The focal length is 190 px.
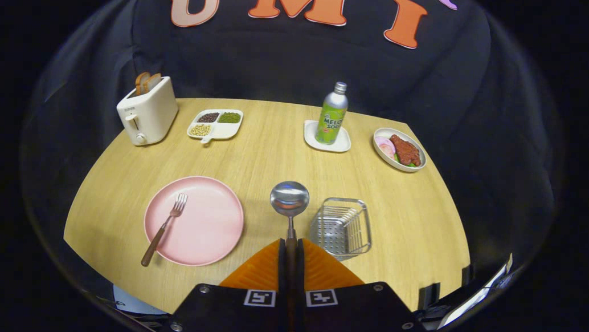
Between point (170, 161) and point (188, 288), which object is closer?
point (188, 288)

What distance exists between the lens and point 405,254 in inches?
11.54

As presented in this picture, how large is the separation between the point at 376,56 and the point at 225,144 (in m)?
0.63

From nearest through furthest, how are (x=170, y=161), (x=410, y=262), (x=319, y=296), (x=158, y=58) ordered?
(x=319, y=296) → (x=410, y=262) → (x=170, y=161) → (x=158, y=58)

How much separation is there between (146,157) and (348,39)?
77.4 cm

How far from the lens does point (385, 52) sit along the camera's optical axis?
0.51 meters

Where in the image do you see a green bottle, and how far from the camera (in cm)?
(332,114), 42.5 cm

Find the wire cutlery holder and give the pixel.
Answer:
(341,226)

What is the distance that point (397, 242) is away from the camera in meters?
0.32

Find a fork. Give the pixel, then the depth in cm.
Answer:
(164, 228), 26.1 cm

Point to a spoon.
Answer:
(290, 201)

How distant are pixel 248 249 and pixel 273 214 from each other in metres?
0.09

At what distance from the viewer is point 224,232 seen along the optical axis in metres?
0.29

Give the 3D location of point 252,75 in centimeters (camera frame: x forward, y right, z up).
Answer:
(63.7, -16.2, 40.7)

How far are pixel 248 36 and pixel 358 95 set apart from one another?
19.84 inches

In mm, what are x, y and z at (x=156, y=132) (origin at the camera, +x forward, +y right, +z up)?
(409, -381, 106)

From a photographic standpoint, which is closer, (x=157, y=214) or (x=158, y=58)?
(x=157, y=214)

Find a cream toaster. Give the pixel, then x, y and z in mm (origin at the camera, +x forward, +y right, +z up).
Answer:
(147, 110), at (344, -373, 159)

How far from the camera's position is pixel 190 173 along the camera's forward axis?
386 millimetres

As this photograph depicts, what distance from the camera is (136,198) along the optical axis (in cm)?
30.3

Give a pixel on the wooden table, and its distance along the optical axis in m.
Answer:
(264, 157), 0.452 m

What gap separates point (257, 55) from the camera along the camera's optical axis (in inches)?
22.32

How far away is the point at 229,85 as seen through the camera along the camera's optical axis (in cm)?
67.6
